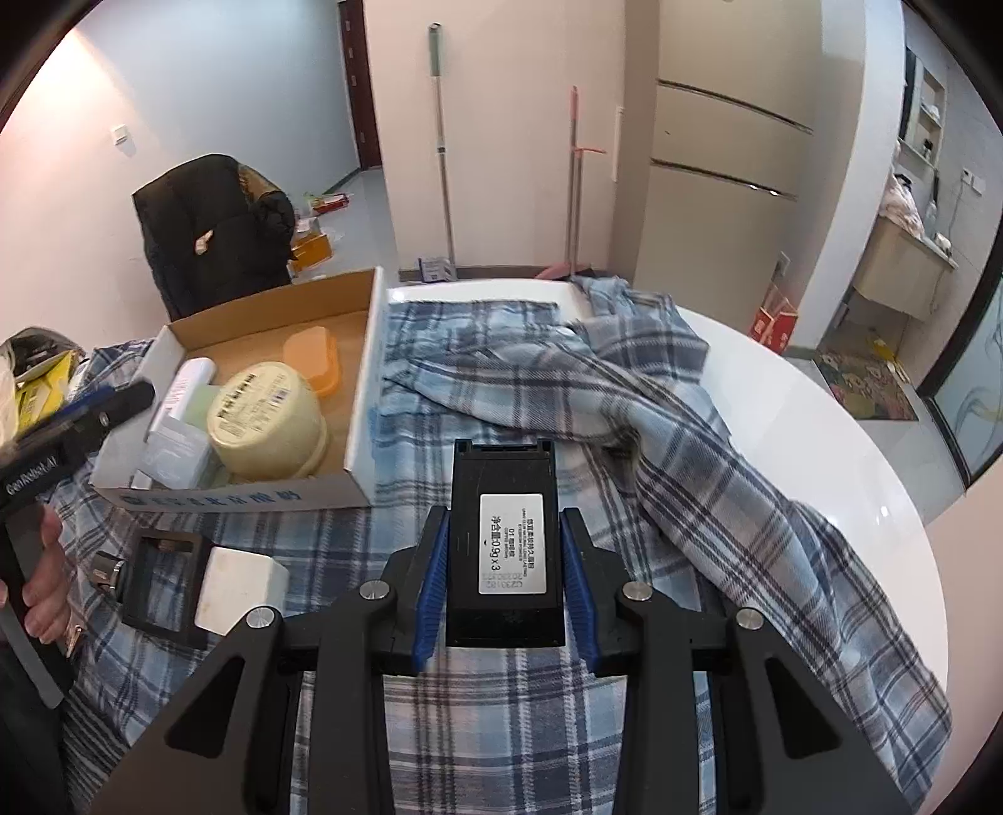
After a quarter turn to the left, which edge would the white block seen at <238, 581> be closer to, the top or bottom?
Bottom.

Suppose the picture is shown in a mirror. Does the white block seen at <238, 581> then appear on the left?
No.

